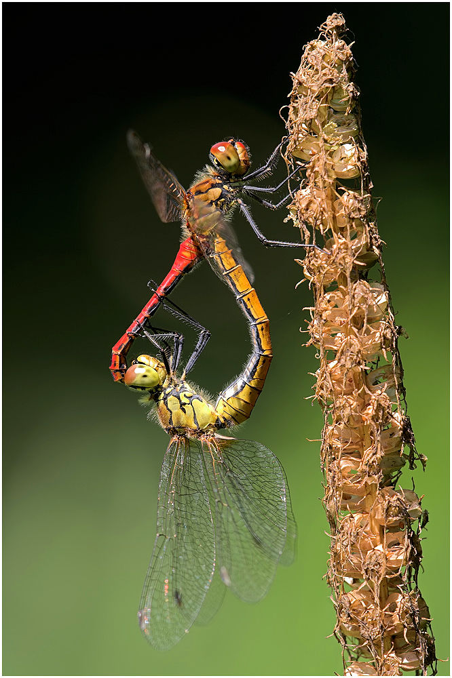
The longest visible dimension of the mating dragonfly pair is 2.4 inches.
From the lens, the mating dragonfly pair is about 4.5 inches away.
